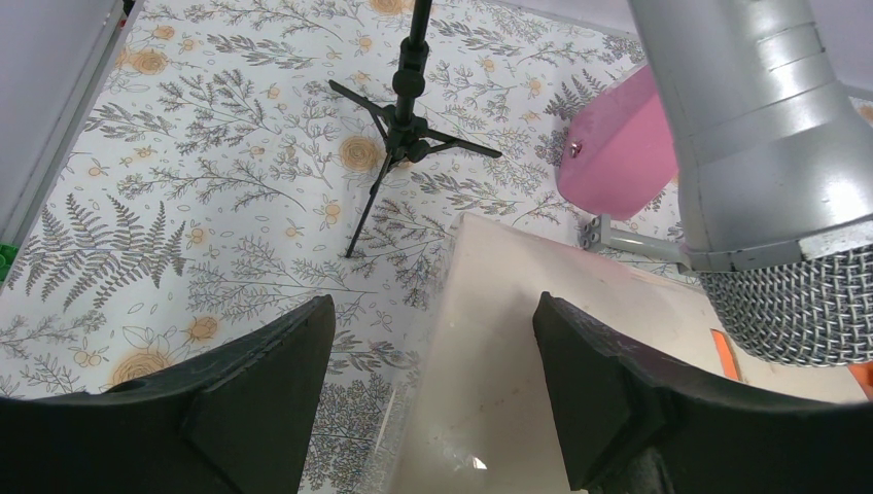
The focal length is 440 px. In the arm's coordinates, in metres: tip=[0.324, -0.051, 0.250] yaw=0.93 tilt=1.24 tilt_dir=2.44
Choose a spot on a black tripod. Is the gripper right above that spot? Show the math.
Black tripod: pixel (402, 124)
Where the gripper would land: (383, 374)
Offset right in the image ≈ 0.001 m
Offset up in the image ≈ 0.194 m
Image right, in the arm's axes = (cos(yaw), sin(yaw)) = (cos(0.93), sin(0.93)) = (0.598, 0.802)
Image up, in the arm's axes = (-sin(yaw), cos(yaw)) = (-0.802, 0.598)
Move = offset right · image right + offset up · image up = 0.001 · (0.598, 0.802) + 0.194 · (-0.802, 0.598) = (-0.155, 0.117) m
New position = tip + move = (0.324, -0.051) + (-0.155, 0.117) = (0.169, 0.066) m
Distance to move = √((-0.155)² + 0.117²) = 0.194 m
Lined up (within 0.02 m)? 0.194 ≥ 0.02, so no
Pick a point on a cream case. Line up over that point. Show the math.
Cream case: pixel (535, 350)
Where the gripper would land: (383, 374)
Offset right in the image ≈ 0.035 m
Offset up in the image ≈ -0.014 m (as if seen from straight overhead; perspective puts the point's pixel above the landing spot)
Image right, in the arm's axes = (cos(yaw), sin(yaw)) = (cos(0.93), sin(0.93)) = (0.598, 0.802)
Image up, in the arm's axes = (-sin(yaw), cos(yaw)) = (-0.802, 0.598)
Move = offset right · image right + offset up · image up = 0.035 · (0.598, 0.802) + (-0.014) · (-0.802, 0.598) = (0.032, 0.020) m
New position = tip + move = (0.324, -0.051) + (0.032, 0.020) = (0.356, -0.031) m
Distance to move = √(0.032² + 0.020²) = 0.038 m
Already lined up (within 0.02 m)? 0.038 ≥ 0.02, so no
